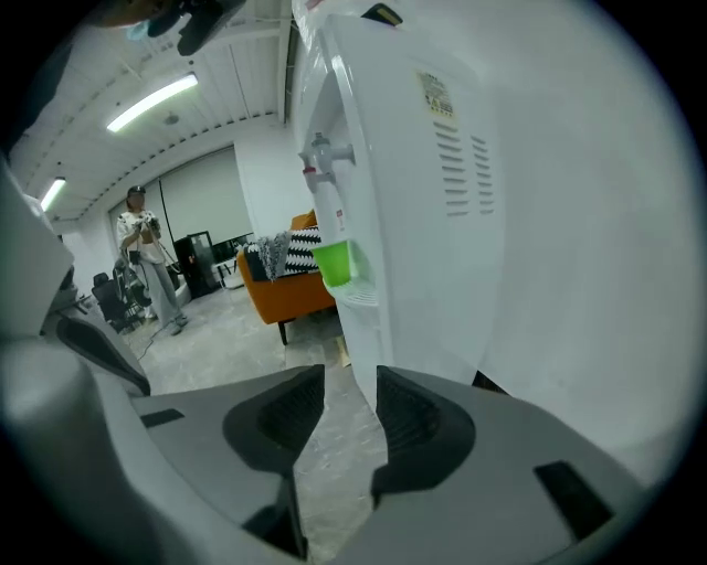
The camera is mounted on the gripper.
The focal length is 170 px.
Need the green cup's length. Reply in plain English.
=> That's around 7.2 cm.
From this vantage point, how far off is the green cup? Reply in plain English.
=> 26.6 cm, roughly.
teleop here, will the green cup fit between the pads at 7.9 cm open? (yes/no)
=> yes
